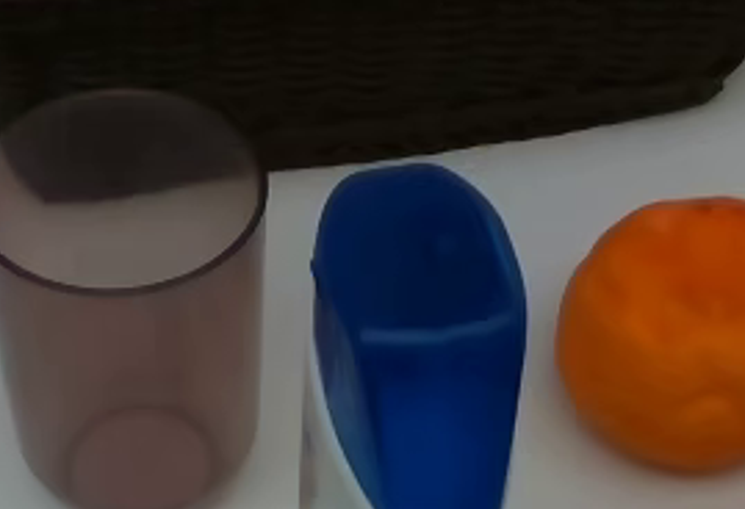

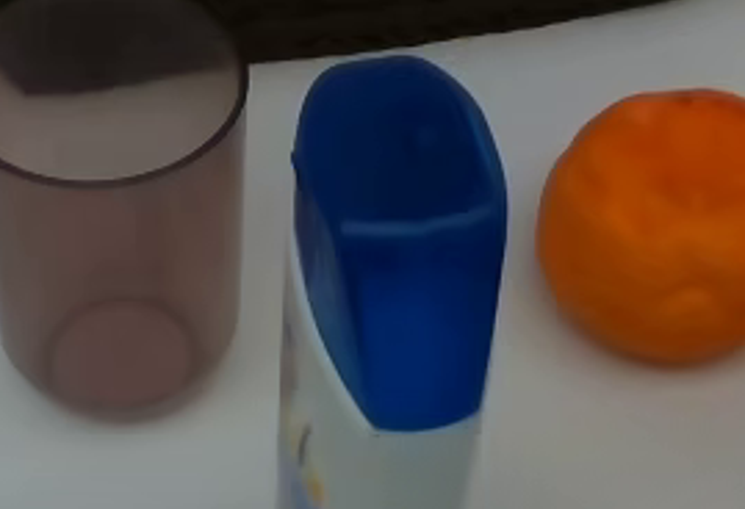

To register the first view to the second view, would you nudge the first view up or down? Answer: up
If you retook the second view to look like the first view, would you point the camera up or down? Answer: up
